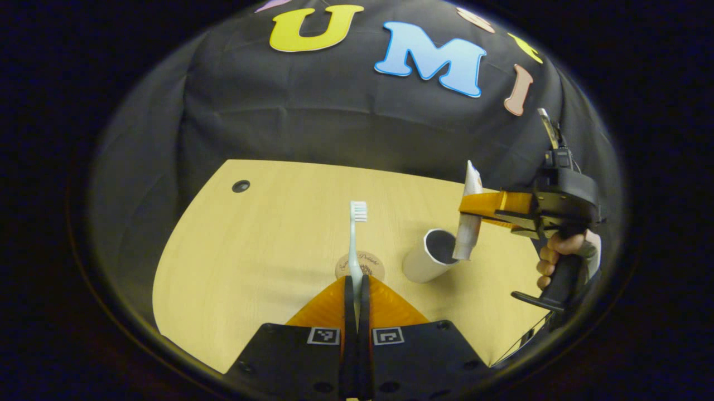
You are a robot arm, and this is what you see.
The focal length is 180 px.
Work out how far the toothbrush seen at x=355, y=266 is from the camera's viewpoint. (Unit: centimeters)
14.6 centimetres
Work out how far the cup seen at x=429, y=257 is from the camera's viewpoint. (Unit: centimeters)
24.5 centimetres
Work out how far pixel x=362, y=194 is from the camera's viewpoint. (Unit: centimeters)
47.9 centimetres
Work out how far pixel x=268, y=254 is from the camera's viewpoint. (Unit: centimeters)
29.9 centimetres
